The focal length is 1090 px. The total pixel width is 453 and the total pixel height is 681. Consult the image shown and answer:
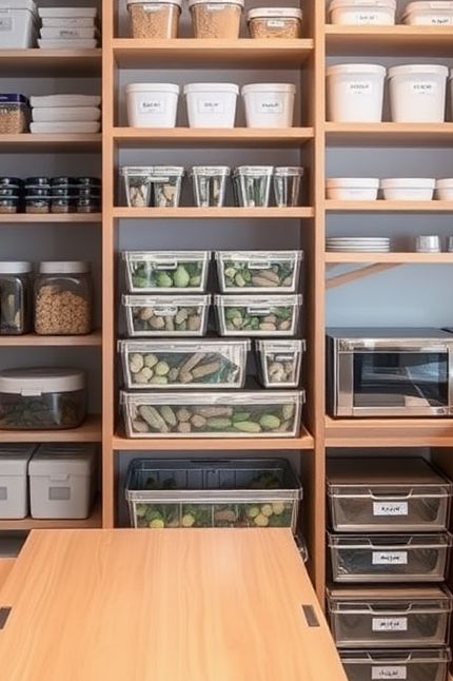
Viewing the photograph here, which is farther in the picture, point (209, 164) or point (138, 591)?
point (209, 164)

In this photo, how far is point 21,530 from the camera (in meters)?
3.10

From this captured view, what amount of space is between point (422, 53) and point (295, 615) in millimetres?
2115

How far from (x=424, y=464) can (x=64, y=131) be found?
143cm

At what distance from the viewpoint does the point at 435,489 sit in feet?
9.88

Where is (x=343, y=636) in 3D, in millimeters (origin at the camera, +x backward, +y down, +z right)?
(-2999, 799, 318)

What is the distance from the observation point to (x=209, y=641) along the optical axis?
1574 mm

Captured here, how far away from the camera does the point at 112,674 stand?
4.76ft

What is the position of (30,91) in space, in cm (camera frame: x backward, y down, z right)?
(-330, -76, -60)

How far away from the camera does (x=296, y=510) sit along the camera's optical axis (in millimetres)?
2987

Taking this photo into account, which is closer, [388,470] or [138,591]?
[138,591]

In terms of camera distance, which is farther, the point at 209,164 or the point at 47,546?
the point at 209,164

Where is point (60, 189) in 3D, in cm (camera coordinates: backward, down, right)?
(-306, -43, -47)

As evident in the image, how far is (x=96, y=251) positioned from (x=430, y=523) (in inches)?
50.2

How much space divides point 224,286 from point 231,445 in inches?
17.0

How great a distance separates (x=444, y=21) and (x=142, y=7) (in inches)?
32.6

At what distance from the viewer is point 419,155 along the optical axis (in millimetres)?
3317

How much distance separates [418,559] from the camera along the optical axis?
303cm

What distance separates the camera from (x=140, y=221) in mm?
3287

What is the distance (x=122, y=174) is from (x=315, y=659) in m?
1.75

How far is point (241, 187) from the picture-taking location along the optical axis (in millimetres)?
2988
